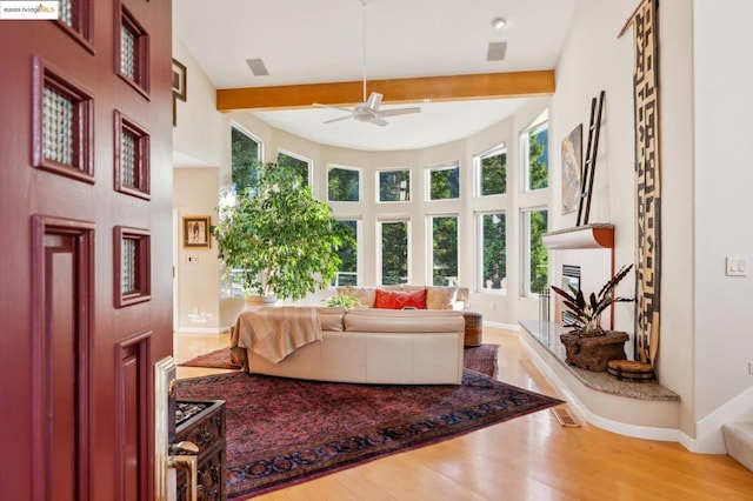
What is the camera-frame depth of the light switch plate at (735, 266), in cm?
276.6
